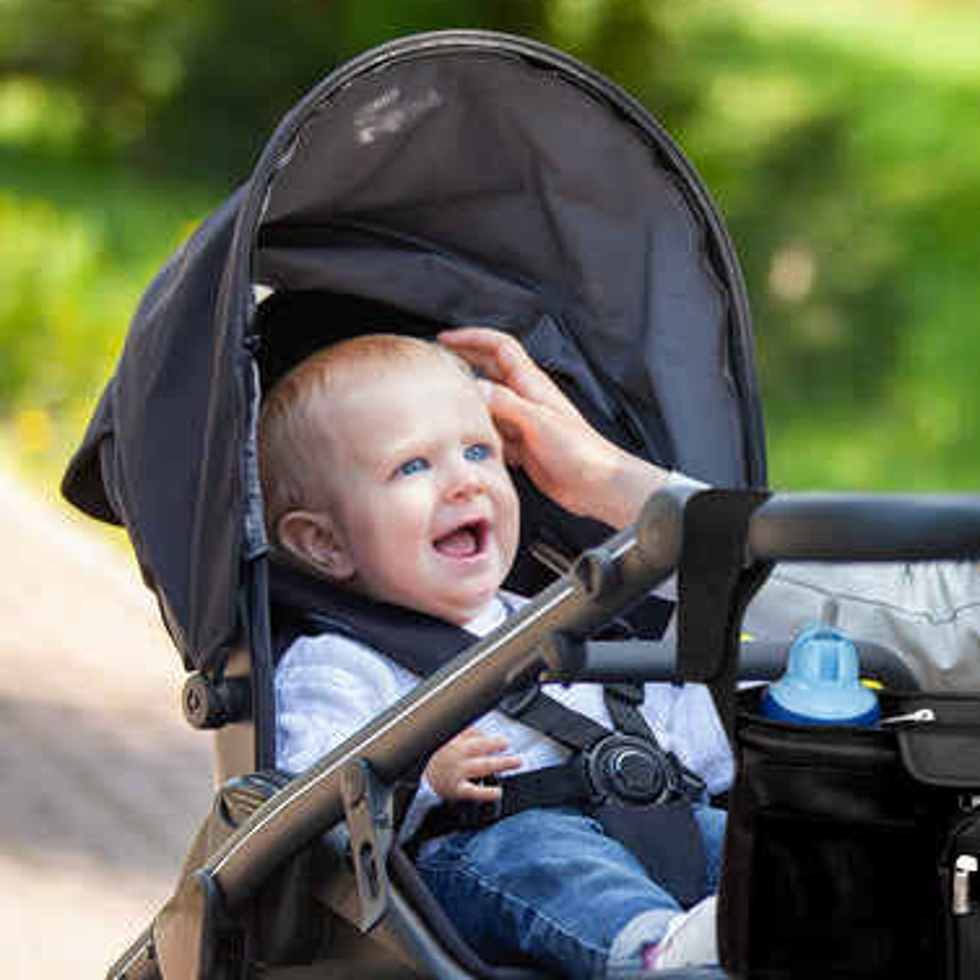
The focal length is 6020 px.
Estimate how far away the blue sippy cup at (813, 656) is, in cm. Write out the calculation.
Opposite edges: (827, 600), (827, 725)
Actual span ≈ 7.3 cm
Apparent span = 725 - 600 = 125 px
Depth = focal length · actual span / apparent span = 6020 · 7.3 / 125 = 351.6 cm
